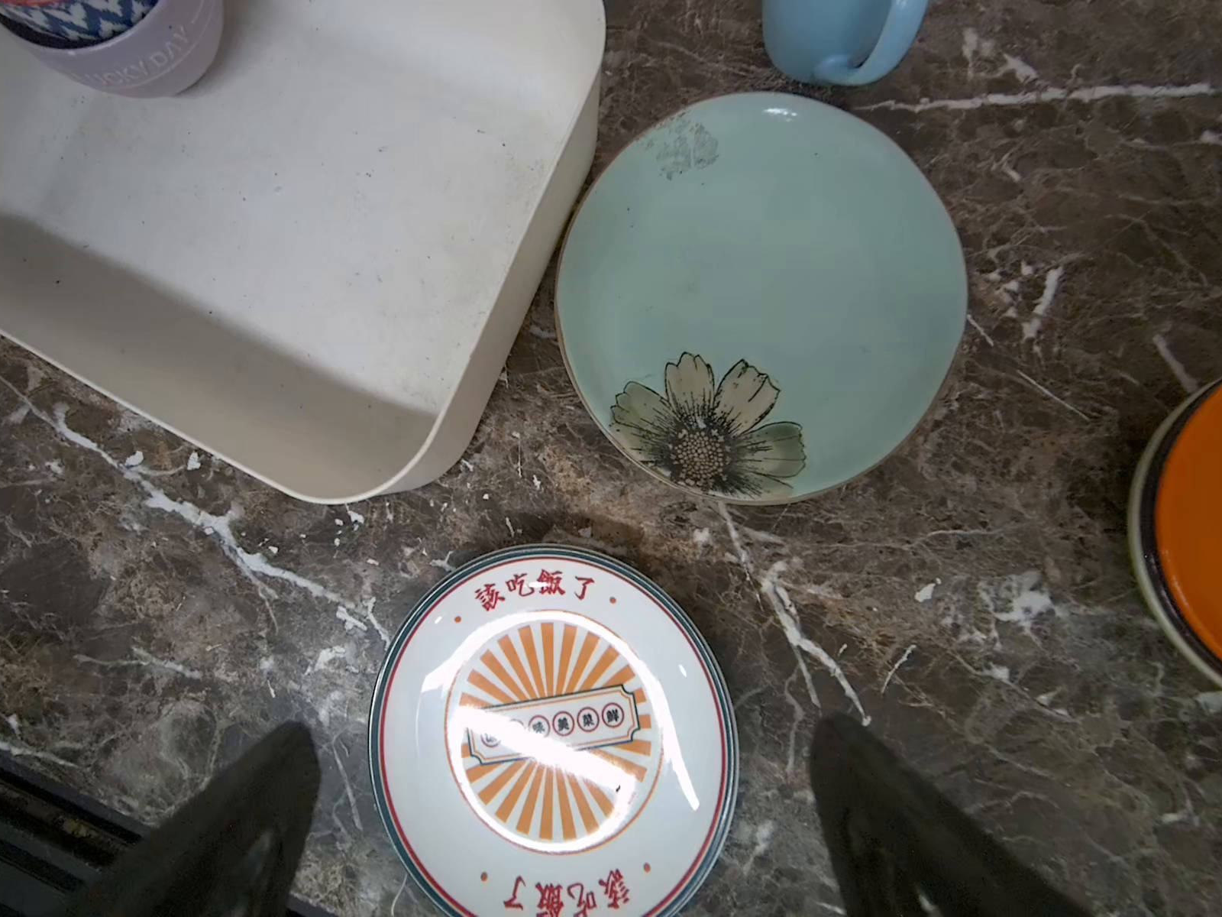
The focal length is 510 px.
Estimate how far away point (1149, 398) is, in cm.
25.5
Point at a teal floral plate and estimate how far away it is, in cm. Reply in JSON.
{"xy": [762, 261], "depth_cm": 27.3}
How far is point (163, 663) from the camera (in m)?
0.298
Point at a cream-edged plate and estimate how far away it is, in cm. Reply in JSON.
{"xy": [1140, 555], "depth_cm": 23.2}
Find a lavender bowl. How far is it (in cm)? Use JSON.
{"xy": [136, 66], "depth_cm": 27.7}
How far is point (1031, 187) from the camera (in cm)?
26.9
